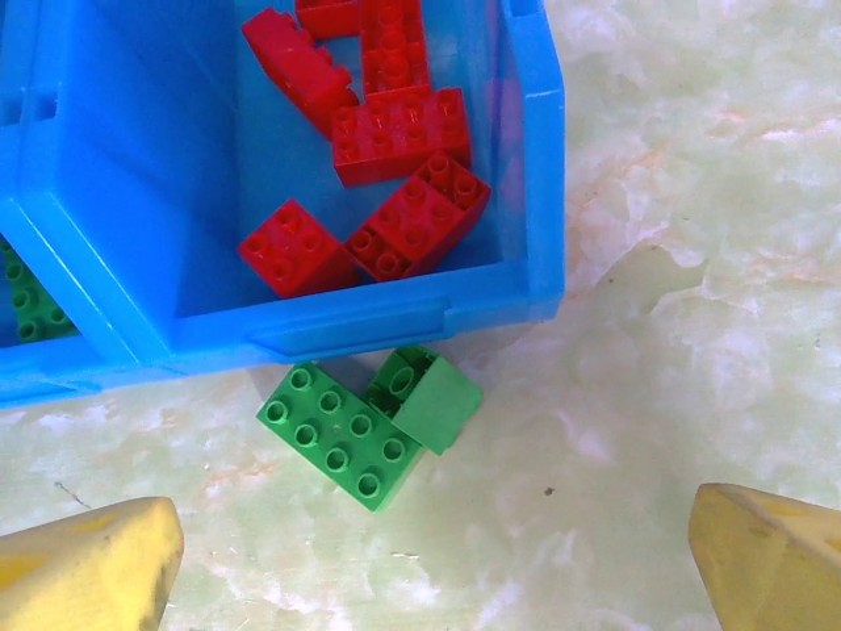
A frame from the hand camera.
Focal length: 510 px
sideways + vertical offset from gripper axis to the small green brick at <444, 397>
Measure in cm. right: 0.6 cm, down: 4.0 cm
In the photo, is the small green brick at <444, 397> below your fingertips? no
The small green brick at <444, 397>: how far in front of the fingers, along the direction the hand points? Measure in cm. approximately 9.9 cm
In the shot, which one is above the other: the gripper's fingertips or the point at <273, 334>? the point at <273, 334>
